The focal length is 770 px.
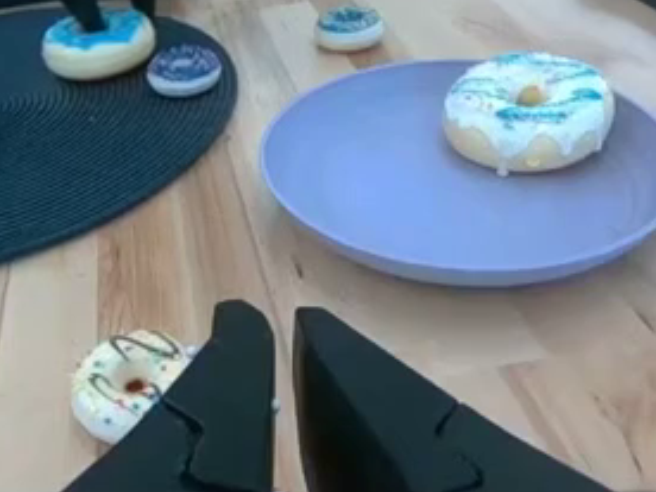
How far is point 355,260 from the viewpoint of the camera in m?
0.334

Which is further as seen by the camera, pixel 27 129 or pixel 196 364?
pixel 27 129

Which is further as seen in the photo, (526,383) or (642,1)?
(642,1)

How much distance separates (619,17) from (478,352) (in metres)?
0.364

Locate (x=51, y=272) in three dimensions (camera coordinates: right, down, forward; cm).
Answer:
(-13.3, 1.3, 35.8)

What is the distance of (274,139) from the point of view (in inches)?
15.78

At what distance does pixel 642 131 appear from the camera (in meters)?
0.400

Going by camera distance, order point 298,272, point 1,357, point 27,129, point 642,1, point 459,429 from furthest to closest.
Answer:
point 642,1 > point 27,129 > point 298,272 > point 1,357 > point 459,429

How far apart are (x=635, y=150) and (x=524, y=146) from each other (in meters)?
0.054

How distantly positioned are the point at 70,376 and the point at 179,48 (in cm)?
28.8

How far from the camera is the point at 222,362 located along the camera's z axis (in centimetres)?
8.6

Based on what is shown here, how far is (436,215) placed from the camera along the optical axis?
1.245 ft

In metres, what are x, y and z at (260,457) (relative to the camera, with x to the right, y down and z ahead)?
(-0.006, 0.018, 0.067)

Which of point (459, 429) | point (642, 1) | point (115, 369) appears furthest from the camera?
point (642, 1)

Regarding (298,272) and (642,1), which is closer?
(298,272)

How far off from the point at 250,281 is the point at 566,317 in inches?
5.17

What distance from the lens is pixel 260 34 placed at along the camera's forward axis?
585mm

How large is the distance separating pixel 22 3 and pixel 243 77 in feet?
0.960

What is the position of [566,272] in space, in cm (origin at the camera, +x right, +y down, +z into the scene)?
(9.1, 1.0, 32.1)

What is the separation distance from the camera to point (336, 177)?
1.330ft

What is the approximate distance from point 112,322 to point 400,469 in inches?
11.04

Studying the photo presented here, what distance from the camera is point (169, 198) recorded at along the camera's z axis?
0.405 m

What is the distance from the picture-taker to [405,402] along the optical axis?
78mm
